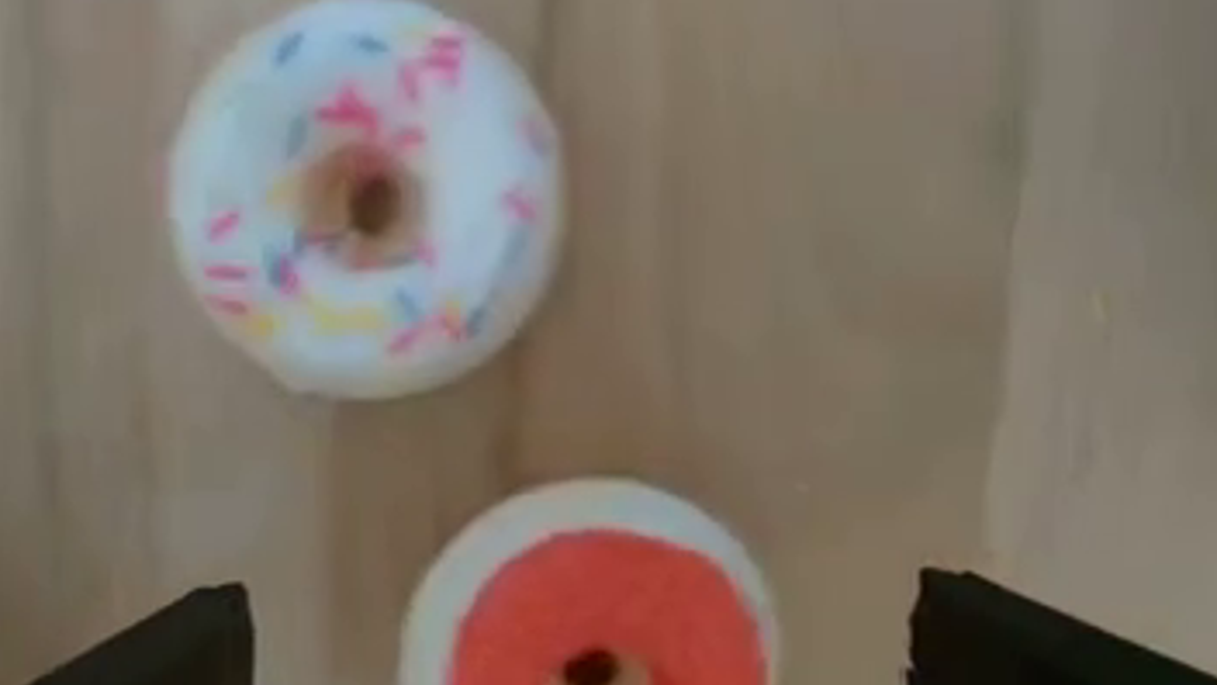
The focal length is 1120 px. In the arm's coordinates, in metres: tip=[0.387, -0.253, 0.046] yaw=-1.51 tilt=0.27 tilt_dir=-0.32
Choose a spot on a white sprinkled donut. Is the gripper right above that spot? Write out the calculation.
White sprinkled donut: pixel (364, 160)
Going straight down, the gripper lands at: (521, 532)
Error right in the image ≈ -0.019 m
Error up in the image ≈ 0.046 m
Image right, in the arm's axes = (cos(yaw), sin(yaw)) = (cos(-1.51), sin(-1.51)) = (0.061, -0.998)
Image up, in the arm's axes = (-sin(yaw), cos(yaw)) = (0.998, 0.061)
Move = error right × image right + error up × image up = -0.019 × (0.061, -0.998) + 0.046 × (0.998, 0.061) = (0.045, 0.022) m
Target = tip + move = (0.387, -0.253) + (0.045, 0.022) = (0.432, -0.231) m
Distance to move = √(0.045² + 0.022²) = 0.050 m
Lined up (within 0.02 m)? 0.050 ≥ 0.02, so no
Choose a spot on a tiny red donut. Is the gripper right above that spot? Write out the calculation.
Tiny red donut: pixel (610, 589)
Going straight down, the gripper lands at: (521, 532)
Error right in the image ≈ 0.011 m
Error up in the image ≈ -0.008 m
Image right, in the arm's axes = (cos(yaw), sin(yaw)) = (cos(-1.51), sin(-1.51)) = (0.061, -0.998)
Image up, in the arm's axes = (-sin(yaw), cos(yaw)) = (0.998, 0.061)
Move = error right × image right + error up × image up = 0.011 × (0.061, -0.998) + (-0.008) × (0.998, 0.061) = (-0.007, -0.011) m
Target = tip + move = (0.387, -0.253) + (-0.007, -0.011) = (0.380, -0.264) m
Distance to move = √((-0.007)² + (-0.011)²) = 0.013 m
Lined up (within 0.02 m)? 0.013 < 0.02, so yes
